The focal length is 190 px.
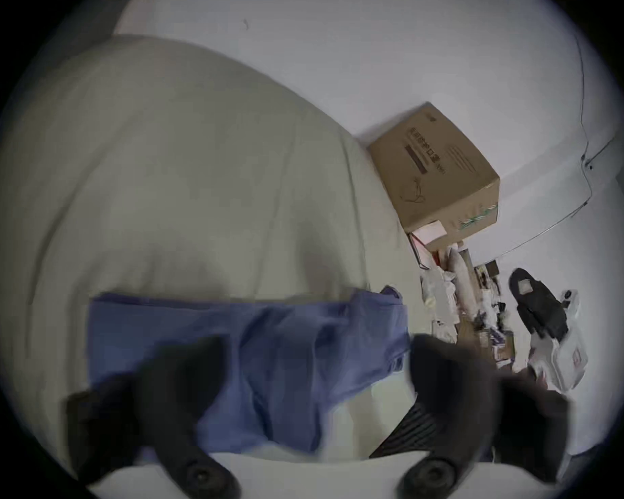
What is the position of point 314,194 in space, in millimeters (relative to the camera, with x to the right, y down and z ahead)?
(5, -112, 384)

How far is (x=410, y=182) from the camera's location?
2.612 feet

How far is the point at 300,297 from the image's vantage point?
0.25 metres

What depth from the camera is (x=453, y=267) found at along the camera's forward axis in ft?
3.42

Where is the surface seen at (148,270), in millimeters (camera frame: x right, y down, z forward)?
(-156, 19, 140)

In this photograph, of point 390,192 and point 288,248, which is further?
point 390,192

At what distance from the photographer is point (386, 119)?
870 millimetres

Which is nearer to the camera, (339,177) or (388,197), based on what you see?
(339,177)

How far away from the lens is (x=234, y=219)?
23.3cm

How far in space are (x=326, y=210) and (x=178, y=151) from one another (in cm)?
29.1

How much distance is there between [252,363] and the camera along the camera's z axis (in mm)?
164

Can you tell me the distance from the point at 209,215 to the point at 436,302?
79.4cm

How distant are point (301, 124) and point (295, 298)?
0.53m

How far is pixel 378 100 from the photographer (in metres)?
0.76

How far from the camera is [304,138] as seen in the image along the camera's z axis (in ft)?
1.59

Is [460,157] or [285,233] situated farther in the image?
[460,157]

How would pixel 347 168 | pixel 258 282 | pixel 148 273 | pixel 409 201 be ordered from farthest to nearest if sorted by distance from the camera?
pixel 409 201
pixel 347 168
pixel 258 282
pixel 148 273

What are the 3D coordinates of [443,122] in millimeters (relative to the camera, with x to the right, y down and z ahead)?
(660, -650, 680)

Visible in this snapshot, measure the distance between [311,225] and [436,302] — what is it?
64.3 centimetres

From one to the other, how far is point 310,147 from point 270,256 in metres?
0.37

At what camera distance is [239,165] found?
27.8cm

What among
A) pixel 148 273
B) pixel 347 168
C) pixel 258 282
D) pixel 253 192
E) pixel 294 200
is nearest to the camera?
pixel 148 273

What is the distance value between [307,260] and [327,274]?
4.3 centimetres
